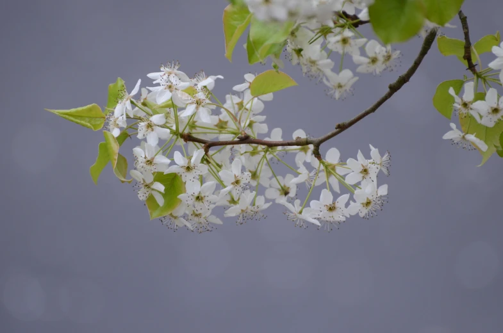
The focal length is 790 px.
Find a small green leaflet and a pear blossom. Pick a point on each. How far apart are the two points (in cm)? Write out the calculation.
Small green leaflet: at (84, 116), depth ≈ 45.2 cm
Pear blossom: at (247, 207), depth ≈ 47.2 cm
Offset across the image ≈ 10.7 cm
Depth offset = 47.2 − 45.2 = 2.0 cm
Total distance = √(offset across the image² + depth offset²) = √(10.7² + 2.0²) = 10.9 cm
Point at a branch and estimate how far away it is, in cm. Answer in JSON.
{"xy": [338, 127], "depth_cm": 44.5}
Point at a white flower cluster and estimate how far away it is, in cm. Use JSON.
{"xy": [237, 160], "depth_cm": 46.1}
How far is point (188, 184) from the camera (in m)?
0.440
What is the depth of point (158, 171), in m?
0.449
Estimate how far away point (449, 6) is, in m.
0.320
